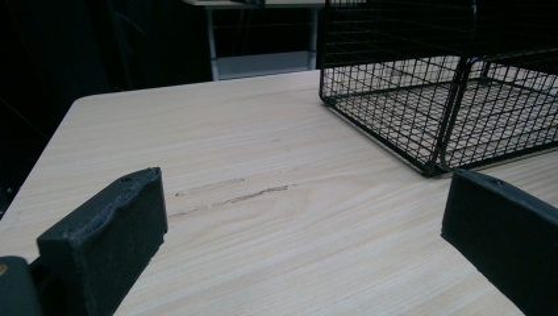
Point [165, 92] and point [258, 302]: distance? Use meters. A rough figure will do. 0.41m
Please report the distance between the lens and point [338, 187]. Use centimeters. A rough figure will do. 23cm
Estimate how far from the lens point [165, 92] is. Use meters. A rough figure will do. 0.47m
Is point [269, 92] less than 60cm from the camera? yes
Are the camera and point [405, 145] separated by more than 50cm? no
